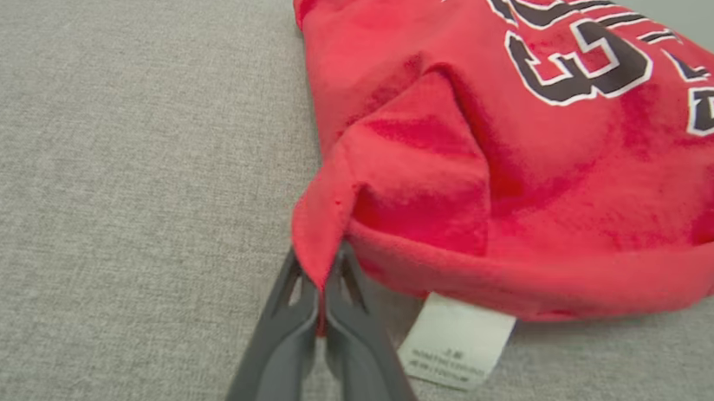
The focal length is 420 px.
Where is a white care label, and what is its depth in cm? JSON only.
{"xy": [456, 341], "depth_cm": 12.2}
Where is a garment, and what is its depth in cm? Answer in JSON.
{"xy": [571, 172], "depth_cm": 17.2}
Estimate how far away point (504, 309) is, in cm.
12.1
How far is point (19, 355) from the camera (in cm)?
12.0
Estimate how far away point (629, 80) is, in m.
0.194
